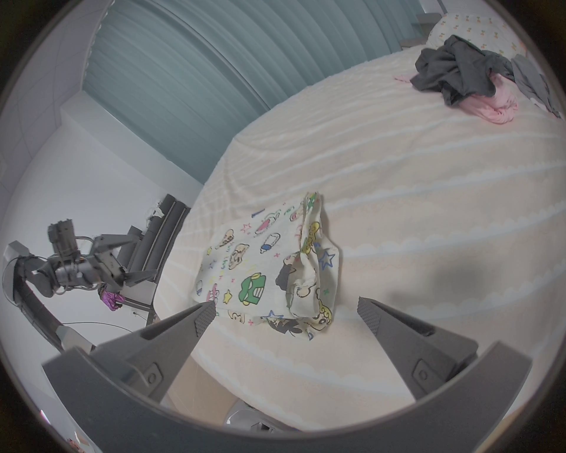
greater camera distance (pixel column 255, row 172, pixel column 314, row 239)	Pixel column 255, row 172
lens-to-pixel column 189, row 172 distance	2.072 m
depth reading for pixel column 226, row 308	0.195 m
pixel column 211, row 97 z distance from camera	1.140 m
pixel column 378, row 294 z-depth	0.143 m
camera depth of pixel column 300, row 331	0.143 m
